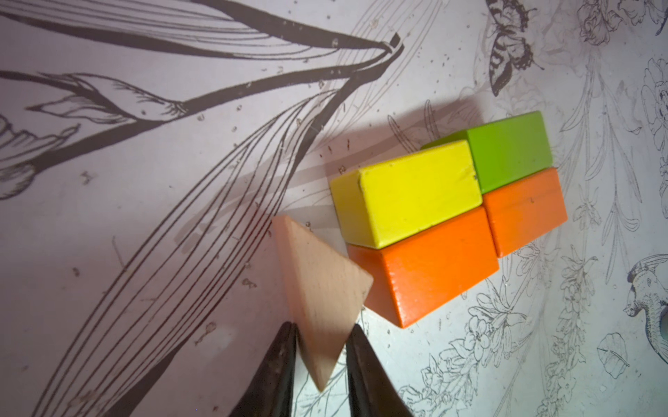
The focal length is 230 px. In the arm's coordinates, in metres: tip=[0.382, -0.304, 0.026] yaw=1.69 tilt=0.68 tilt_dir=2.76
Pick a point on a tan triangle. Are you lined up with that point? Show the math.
Tan triangle: at (318, 288)
Where the gripper would land, going straight down: (323, 336)
Offset right in the picture ~ -0.009 m
Offset up in the picture ~ 0.021 m
Picture right, in the arm's axes = (cos(yaw), sin(yaw)) = (cos(1.69), sin(1.69)) = (-0.119, 0.993)
Picture up, in the arm's axes = (-sin(yaw), cos(yaw)) = (-0.993, -0.119)
Move = offset right * picture right + offset up * picture up = -0.009 * (-0.119, 0.993) + 0.021 * (-0.993, -0.119) = (-0.020, -0.011) m
Goal = tip + move = (0.382, -0.304) + (-0.020, -0.011) = (0.362, -0.315) m
Distance to move = sqrt((-0.020)**2 + (-0.011)**2) = 0.023 m
Lined up (within 0.02 m)? 0.023 >= 0.02, so no
